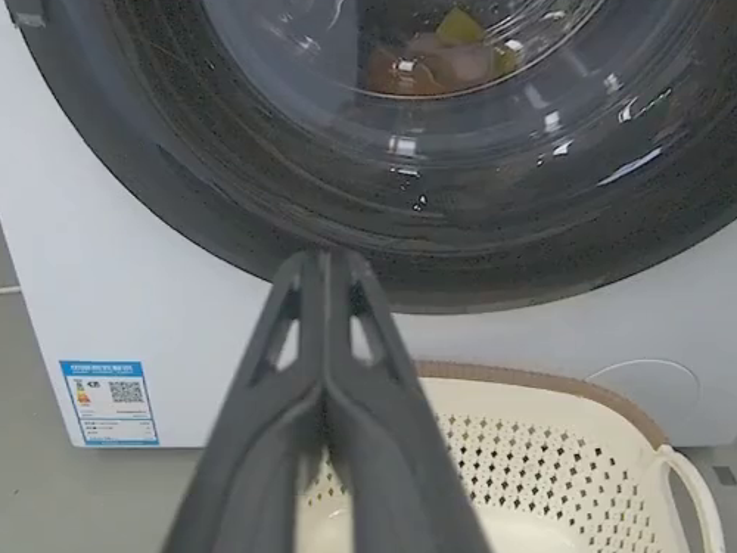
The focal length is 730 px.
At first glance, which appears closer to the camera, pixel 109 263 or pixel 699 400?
pixel 109 263

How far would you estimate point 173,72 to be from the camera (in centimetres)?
41.6

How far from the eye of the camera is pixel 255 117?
0.455 m

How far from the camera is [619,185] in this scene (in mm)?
457

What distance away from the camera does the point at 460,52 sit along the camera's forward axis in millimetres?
470

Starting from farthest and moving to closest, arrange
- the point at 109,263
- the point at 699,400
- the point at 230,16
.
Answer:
the point at 699,400 → the point at 109,263 → the point at 230,16

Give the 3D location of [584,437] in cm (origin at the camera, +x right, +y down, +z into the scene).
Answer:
(17.1, 12.8, 59.1)

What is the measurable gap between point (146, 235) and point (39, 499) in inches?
12.15

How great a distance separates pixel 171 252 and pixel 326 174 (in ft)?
0.451

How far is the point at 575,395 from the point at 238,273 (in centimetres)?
27.8

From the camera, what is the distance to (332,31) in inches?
17.97

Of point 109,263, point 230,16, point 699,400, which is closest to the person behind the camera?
point 230,16

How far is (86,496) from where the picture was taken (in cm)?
66.0

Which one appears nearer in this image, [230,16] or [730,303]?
[230,16]

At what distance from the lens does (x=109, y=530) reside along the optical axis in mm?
635

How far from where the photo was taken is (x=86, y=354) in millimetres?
587

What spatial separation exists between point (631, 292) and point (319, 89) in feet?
0.933

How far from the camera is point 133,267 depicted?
53.2 cm

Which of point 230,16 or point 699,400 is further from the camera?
point 699,400

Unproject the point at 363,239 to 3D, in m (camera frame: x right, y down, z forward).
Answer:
(-0.004, -0.024, 0.475)

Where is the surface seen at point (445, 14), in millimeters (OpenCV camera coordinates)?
(49, -168, 455)

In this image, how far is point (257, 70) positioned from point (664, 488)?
40.0cm

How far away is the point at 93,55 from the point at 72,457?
44.1cm
